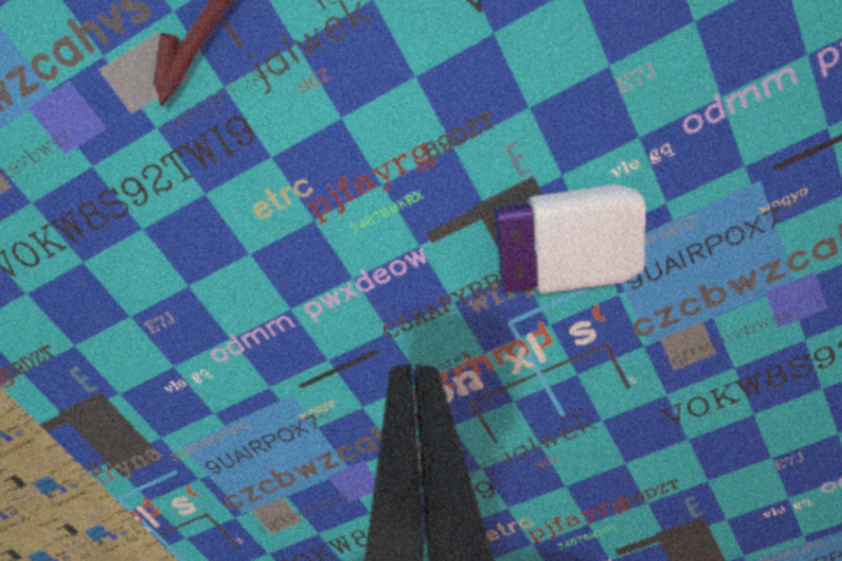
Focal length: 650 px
Please give the three-axis offset from the jaws to pixel (442, 150). I need it in cm.

right by 1.2cm, up by 2.1cm, forward by 8.0cm

Teleop check: in the wrist view, should I jog up or down to line up with pixel (580, 123), and how far in cm?

up by 2.9cm

What do the fingertips have to move, sideways, up/down and forward/back, to reach pixel (213, 470) in cm?

left by 7.2cm, down by 11.6cm, forward by 7.4cm

